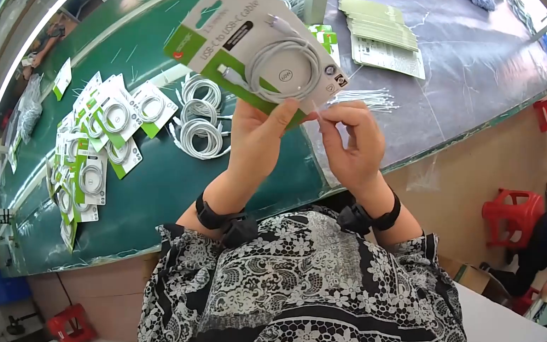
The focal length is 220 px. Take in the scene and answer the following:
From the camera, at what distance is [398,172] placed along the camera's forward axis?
109.6cm

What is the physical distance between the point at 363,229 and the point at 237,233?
0.706 feet

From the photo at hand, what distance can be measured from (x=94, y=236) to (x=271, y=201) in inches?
22.89

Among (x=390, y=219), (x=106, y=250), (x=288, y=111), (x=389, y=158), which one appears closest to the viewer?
(x=288, y=111)

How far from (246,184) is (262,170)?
0.03 m

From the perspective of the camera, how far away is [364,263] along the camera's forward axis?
0.22 m

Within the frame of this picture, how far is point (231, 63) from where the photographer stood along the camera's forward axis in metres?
0.18

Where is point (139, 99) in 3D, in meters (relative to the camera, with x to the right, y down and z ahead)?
(-0.377, -0.202, 0.500)

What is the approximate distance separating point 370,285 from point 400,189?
113.9cm

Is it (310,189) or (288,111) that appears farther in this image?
(310,189)

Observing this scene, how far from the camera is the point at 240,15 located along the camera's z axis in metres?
0.15

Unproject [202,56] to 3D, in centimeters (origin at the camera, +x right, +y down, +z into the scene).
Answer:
(-6.5, -10.3, 17.0)

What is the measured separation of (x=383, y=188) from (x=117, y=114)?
0.61 m

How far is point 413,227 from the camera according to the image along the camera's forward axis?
0.30 m

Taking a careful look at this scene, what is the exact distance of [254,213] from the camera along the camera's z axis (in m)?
0.45

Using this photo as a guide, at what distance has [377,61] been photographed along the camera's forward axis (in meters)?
0.43

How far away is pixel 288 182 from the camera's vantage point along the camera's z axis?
44.8 centimetres

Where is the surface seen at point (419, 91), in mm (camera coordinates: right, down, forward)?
(375, -210, 441)

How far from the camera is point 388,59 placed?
42.4cm

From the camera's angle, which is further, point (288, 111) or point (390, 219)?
point (390, 219)

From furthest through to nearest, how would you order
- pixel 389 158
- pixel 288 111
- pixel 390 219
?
pixel 389 158 > pixel 390 219 > pixel 288 111

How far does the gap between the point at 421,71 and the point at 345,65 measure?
0.684ft
